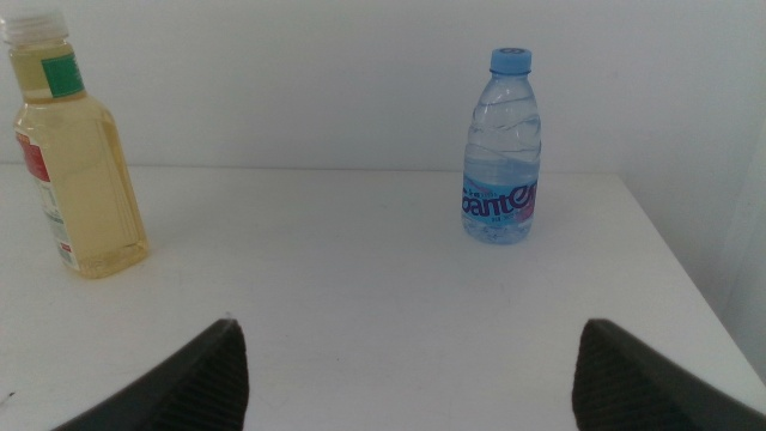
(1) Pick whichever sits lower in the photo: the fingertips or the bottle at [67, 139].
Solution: In the photo, the fingertips appear lower than the bottle at [67, 139].
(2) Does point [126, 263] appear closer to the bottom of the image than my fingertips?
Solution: No.
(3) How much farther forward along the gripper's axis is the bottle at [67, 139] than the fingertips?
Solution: Approx. 28.7 cm.
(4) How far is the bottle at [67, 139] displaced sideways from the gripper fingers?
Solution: Should be 23.6 cm left.
